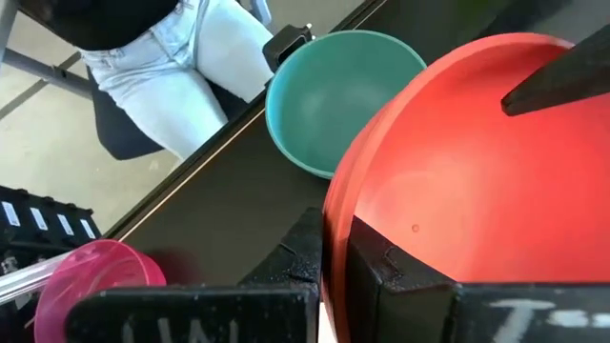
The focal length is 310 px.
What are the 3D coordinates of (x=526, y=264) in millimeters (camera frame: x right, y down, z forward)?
(101, 42, 139)

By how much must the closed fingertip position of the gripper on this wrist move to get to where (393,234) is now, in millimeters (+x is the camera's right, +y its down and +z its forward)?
(28, 9, 24)

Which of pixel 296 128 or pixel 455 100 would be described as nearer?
pixel 455 100

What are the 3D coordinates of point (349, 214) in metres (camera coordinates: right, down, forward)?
(0.012, 0.011, 0.082)

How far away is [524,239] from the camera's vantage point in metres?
0.14

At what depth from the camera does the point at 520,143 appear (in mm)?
138

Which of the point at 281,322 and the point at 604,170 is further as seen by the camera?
the point at 604,170

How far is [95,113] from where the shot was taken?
33.58 inches

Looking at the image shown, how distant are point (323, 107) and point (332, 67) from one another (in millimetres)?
42

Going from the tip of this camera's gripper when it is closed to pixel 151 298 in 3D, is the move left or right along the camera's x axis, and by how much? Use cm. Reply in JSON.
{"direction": "left", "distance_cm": 2.8}

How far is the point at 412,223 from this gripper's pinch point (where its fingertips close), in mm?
47

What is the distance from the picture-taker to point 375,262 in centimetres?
6.6

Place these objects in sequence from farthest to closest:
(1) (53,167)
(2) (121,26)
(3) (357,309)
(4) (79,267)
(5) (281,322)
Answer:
(1) (53,167), (2) (121,26), (4) (79,267), (3) (357,309), (5) (281,322)

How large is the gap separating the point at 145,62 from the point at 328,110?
570 millimetres

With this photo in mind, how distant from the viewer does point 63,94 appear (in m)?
1.66

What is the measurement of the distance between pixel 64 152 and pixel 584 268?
190.0cm

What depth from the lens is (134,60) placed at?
697 mm

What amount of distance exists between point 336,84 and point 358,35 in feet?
0.18

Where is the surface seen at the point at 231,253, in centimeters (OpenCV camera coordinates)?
(-7.6, 8.5, 31.9)

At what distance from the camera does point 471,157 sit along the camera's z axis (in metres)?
0.14

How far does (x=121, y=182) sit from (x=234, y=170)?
126.9 centimetres

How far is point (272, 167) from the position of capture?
346mm

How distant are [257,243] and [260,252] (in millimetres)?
10

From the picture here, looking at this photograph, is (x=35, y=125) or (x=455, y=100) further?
(x=35, y=125)

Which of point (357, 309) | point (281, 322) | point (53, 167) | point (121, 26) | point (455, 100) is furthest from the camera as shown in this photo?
point (53, 167)

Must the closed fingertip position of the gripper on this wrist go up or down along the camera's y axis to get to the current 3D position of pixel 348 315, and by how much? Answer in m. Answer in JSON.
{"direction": "down", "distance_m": 0.019}

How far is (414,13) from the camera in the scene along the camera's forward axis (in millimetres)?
389
